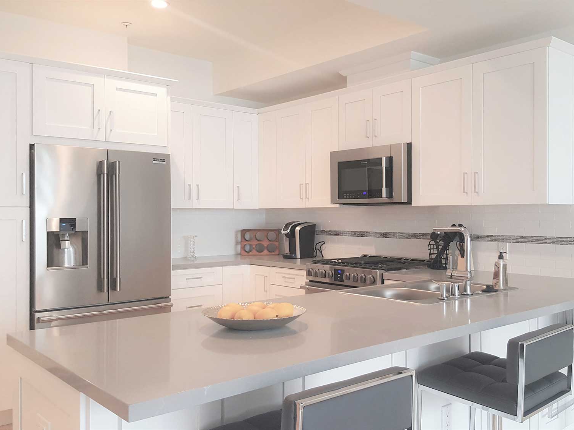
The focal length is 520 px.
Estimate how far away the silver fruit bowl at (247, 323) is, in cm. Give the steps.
Opposite edges: (202, 312), (306, 311)
Physical size ≈ 33.6 cm
Apparent size = √((306 - 202)² + (312 - 311)²) = 104 px
Distance from the camera = focal length × physical size / apparent size = 520 × 33.6 / 104 = 168.0 cm
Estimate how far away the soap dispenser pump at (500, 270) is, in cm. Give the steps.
Opposite edges: (498, 251), (500, 290)
Physical size ≈ 19.7 cm
Apparent size = √((500 - 498)² + (290 - 251)²) = 39 px
Distance from the camera = focal length × physical size / apparent size = 520 × 19.7 / 39 = 262.7 cm
